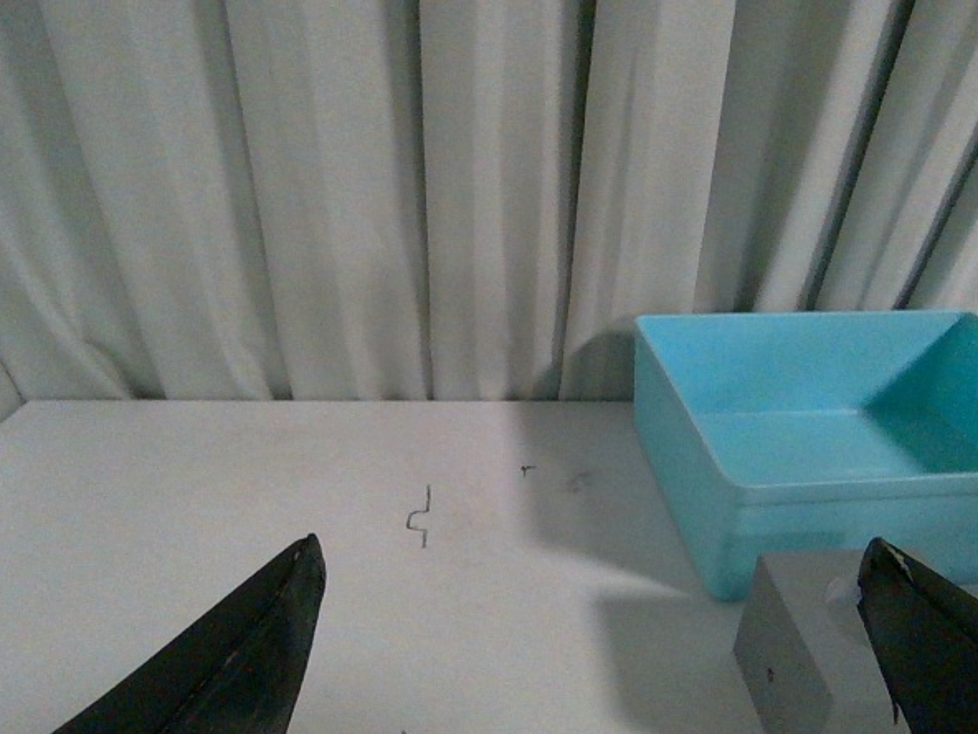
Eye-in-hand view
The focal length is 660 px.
1. Seen from the wrist camera, should the robot steer its gripper left or right to retreat from the round-hole cube seen at (800, 670)?
Left.
2. Where would the round-hole cube seen at (800, 670) land, bottom or top, once the image is given a quarter-turn clockwise?
Bottom.
3. Suppose another picture is butted against this photo's right edge. Is the box seen at (783, 505) nearer that shared border than the opposite edge?
Yes.
